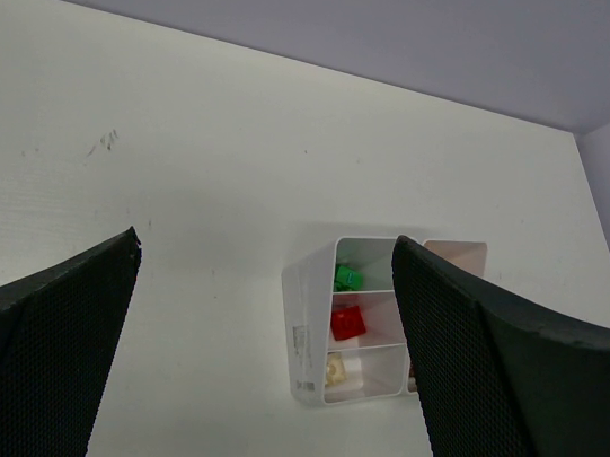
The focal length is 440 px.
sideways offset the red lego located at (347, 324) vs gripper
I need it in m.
Right by 0.081 meters.

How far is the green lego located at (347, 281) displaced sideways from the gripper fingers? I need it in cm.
Right by 8.1 centimeters.

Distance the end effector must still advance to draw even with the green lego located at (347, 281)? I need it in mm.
158 millimeters.

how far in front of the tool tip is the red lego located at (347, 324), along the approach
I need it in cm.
12.0 centimeters.

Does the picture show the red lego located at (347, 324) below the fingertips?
Yes.

